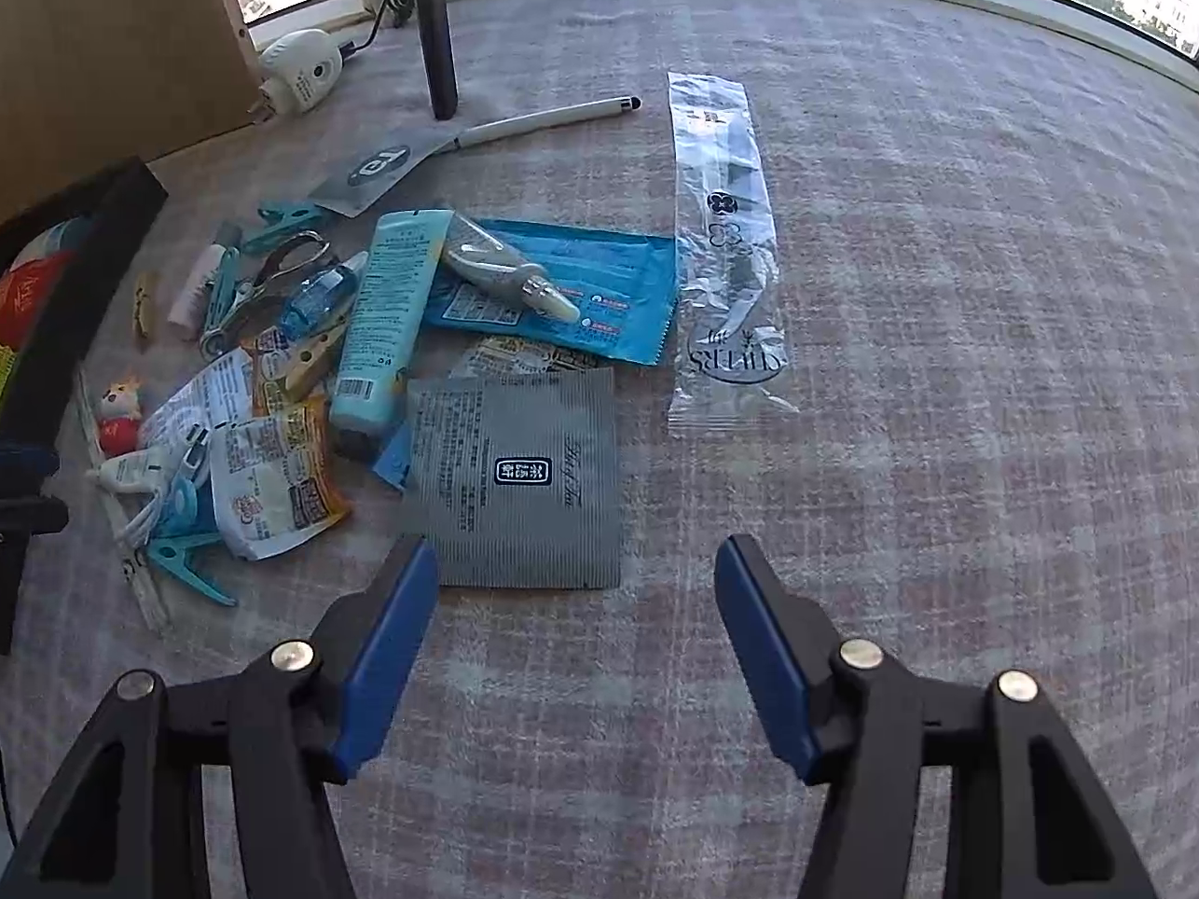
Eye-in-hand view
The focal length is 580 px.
Prompt: Find the true width of the grey sachet. Give it in cm.
Response: 7.2 cm.

